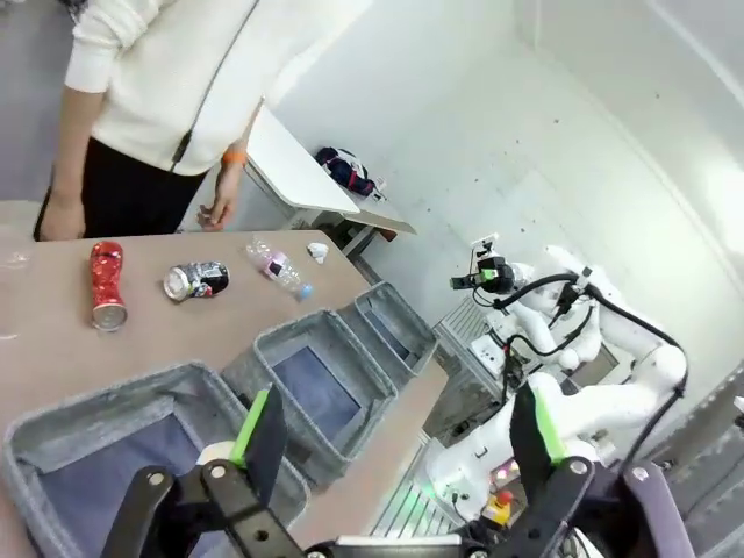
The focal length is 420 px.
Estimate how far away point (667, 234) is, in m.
3.067
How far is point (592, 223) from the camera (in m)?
3.327
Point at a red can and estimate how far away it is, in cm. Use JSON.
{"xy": [107, 255], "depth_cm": 50.0}
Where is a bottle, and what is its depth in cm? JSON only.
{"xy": [270, 262], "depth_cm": 85.9}
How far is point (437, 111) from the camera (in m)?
3.709
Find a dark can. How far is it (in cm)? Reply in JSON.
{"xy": [205, 279], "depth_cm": 65.4}
